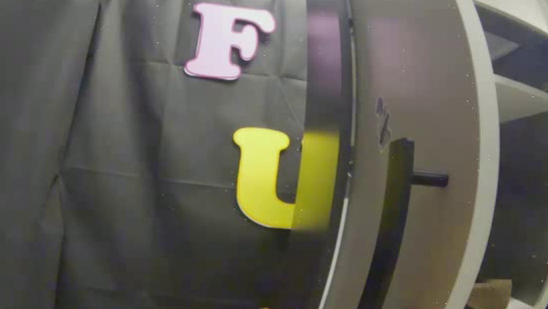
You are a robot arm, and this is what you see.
**Question:** The spot at (x=194, y=127): less than 2000 millimeters from camera? Answer yes or no.
**Answer:** yes

**Question:** The spot at (x=245, y=3): less than 2000 millimeters from camera? Answer yes or no.
**Answer:** yes

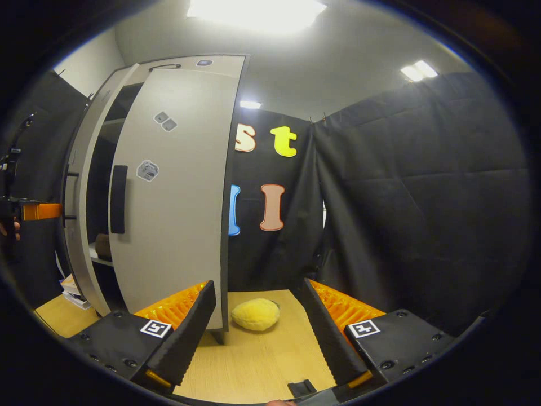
**Question:** The spot at (x=337, y=121): less than 400 millimeters from camera? Answer yes or no.
**Answer:** no

**Question:** The spot at (x=300, y=209): less than 700 millimeters from camera? Answer yes or no.
**Answer:** no

